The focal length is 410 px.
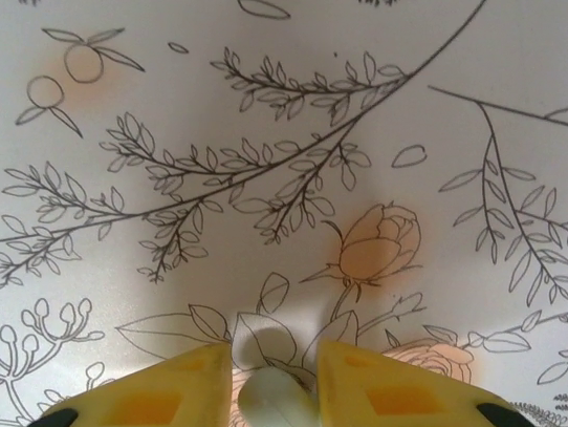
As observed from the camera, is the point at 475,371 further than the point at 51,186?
Yes

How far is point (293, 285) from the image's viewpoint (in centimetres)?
9.0

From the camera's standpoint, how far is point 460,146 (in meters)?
0.081

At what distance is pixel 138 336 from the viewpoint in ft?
0.302

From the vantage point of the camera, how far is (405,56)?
0.074 meters

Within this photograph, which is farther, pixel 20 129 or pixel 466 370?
pixel 466 370

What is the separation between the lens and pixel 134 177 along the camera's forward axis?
79mm

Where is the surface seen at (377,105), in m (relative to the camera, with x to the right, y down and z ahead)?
(0.018, -0.020, 0.077)

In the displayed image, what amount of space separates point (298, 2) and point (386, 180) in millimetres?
37

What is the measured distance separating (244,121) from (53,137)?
36 mm

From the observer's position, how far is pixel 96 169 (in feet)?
0.255

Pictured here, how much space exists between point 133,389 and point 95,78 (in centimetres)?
5.6

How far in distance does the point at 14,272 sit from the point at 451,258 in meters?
0.094

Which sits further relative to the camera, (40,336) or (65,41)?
(40,336)

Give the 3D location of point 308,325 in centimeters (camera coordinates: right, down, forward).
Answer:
(0.6, 2.6, 9.4)

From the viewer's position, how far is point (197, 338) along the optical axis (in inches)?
3.68

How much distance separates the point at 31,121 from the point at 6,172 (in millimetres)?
12

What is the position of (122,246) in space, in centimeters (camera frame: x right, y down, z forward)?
(-3.4, 0.7, 8.4)

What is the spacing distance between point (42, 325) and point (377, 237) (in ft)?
0.251

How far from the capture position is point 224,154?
0.258 feet

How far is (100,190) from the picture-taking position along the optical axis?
3.12 inches
